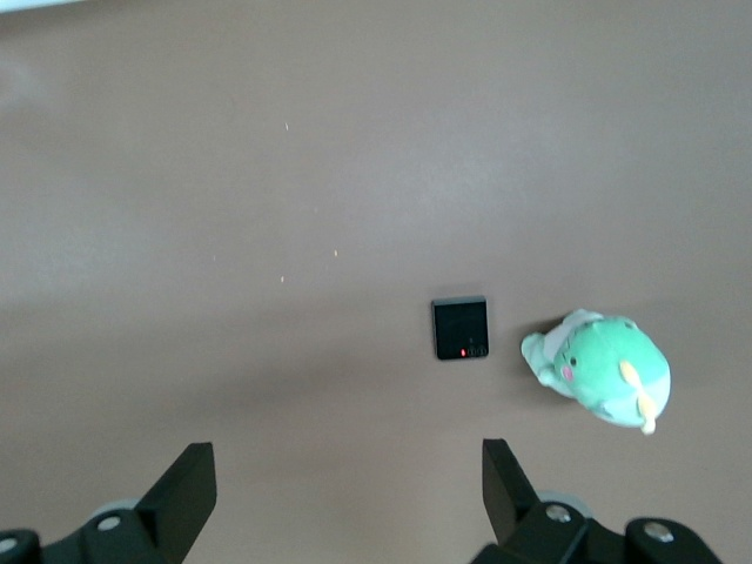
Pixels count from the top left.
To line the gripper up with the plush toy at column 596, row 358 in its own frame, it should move 0.230 m to the right and 0.048 m down.
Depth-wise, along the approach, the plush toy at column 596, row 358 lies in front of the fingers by 0.282 m.
